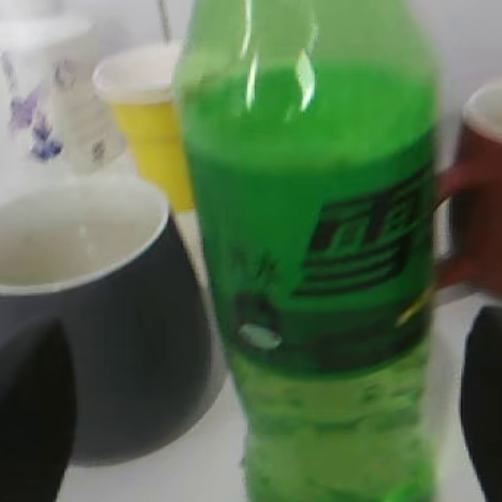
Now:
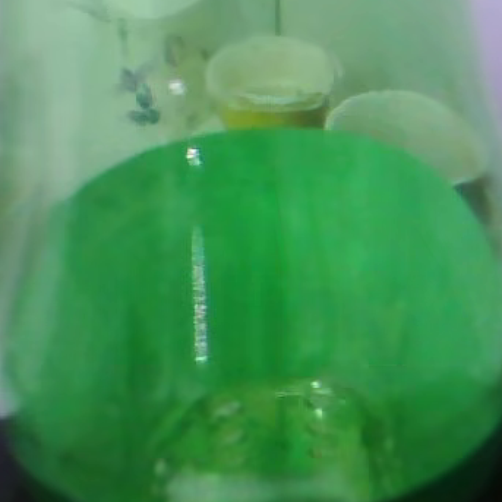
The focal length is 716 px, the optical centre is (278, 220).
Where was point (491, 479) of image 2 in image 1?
on the gripper
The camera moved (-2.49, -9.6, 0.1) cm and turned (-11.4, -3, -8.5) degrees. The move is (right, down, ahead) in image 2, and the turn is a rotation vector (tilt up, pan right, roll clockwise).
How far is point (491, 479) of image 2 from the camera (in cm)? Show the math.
Match in image 1: it moves with the camera, so can't triangulate
Estimated depth ≈ 7.4 cm
